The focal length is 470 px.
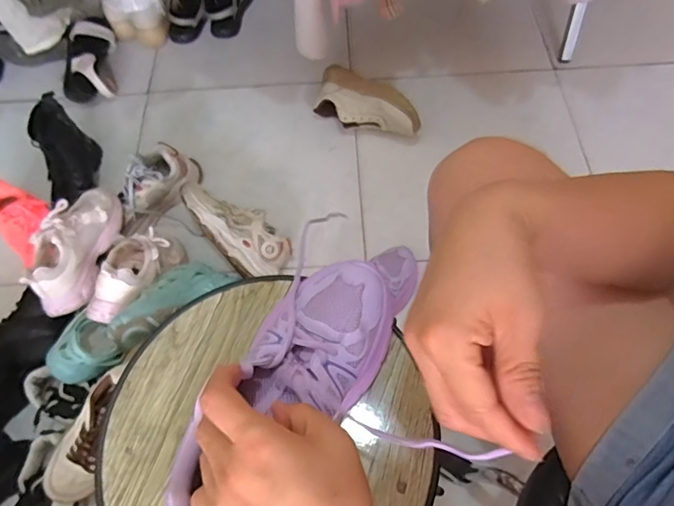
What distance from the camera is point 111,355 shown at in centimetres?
72.4

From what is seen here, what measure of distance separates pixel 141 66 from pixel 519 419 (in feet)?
4.05

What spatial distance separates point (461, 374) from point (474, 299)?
0.123 ft

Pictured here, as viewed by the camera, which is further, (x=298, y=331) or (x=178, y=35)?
(x=178, y=35)

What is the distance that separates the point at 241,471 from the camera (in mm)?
252

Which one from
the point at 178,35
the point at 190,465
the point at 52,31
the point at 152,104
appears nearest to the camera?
the point at 190,465

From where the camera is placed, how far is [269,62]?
122.3 cm

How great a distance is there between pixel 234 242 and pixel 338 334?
518mm

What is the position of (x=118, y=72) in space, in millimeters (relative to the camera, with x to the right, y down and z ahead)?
(-537, -444, 1174)

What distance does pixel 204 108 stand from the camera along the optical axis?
1044 mm

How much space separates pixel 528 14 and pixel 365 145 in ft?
1.50

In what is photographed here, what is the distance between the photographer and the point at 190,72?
48.23 inches

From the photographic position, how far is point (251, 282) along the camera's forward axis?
0.46 m

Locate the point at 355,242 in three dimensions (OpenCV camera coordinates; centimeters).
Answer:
(3.7, -2.1, 93.8)

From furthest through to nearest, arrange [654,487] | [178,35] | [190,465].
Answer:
1. [178,35]
2. [654,487]
3. [190,465]

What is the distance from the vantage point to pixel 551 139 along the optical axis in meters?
1.04

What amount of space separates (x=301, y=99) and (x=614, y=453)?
0.95 m

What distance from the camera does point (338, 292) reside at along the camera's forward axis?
0.38 meters

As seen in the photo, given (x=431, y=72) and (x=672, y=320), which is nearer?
(x=672, y=320)

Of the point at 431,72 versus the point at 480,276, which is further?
the point at 431,72

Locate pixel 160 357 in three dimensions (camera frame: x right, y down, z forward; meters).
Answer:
(-0.158, 0.094, 0.427)

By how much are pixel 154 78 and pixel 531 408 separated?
48.43 inches

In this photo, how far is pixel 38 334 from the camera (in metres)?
0.80
